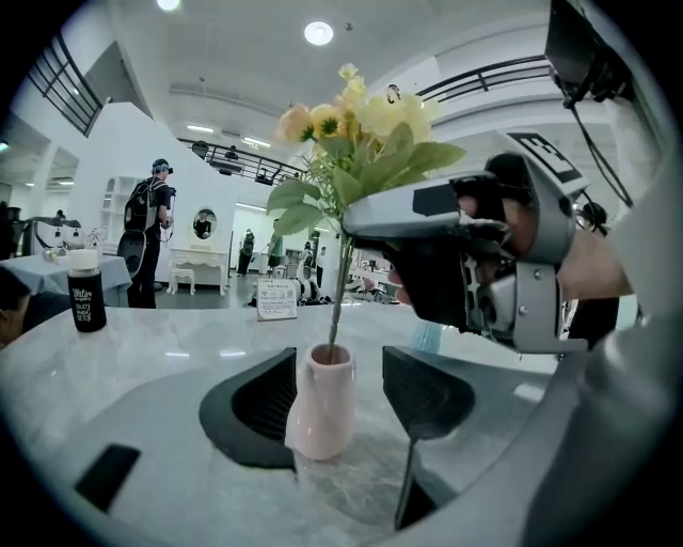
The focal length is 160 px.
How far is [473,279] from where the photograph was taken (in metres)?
0.116

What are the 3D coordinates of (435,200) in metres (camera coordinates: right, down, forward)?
(0.065, -0.047, 0.098)

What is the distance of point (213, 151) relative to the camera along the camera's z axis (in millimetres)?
3207

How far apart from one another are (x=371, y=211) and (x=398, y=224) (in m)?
0.023

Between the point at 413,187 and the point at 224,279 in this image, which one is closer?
the point at 413,187

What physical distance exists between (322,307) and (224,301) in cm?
233.9

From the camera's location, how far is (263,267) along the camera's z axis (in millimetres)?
4485

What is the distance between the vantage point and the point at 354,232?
12.5cm

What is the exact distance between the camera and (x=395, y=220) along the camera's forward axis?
0.356 ft

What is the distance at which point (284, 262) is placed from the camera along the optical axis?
443.9 cm

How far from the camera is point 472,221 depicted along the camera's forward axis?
0.303 feet

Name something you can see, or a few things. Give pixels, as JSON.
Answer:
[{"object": "vase", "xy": [319, 406]}]

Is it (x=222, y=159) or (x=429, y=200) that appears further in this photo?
(x=222, y=159)

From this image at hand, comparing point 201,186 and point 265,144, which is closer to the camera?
point 201,186

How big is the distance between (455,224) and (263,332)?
409mm

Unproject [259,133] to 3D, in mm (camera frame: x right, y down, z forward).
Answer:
(-2928, -4853, 4384)

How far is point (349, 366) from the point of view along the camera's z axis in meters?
0.103

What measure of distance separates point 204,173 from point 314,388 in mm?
3873
